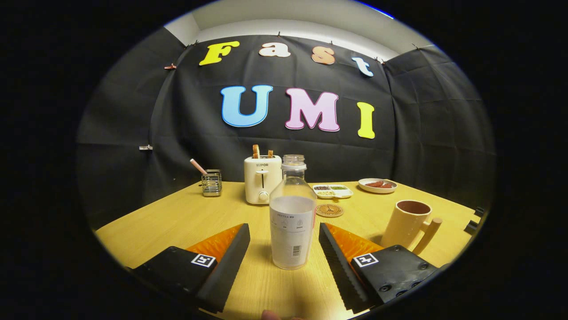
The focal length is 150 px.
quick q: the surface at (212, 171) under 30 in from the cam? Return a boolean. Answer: true
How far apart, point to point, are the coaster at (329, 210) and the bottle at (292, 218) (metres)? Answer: ~0.294 m
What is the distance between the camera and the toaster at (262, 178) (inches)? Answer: ~16.7 in
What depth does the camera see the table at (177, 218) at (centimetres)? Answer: ~29.9 cm
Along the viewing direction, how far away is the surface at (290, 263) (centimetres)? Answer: ~17.2 cm
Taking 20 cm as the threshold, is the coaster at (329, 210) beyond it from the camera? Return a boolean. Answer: true
